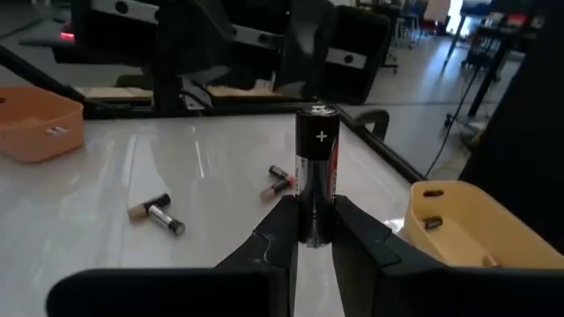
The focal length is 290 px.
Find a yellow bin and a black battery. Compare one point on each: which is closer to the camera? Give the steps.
Yellow bin: at (482, 239), depth ≈ 35.0 cm
Black battery: at (318, 121), depth ≈ 8.6 cm
Comparison: 8.6 < 35.0
Closer to the camera: black battery
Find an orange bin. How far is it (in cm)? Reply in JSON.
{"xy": [54, 110], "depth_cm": 46.3}
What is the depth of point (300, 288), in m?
0.28
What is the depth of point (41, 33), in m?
0.74
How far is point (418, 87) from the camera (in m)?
3.94
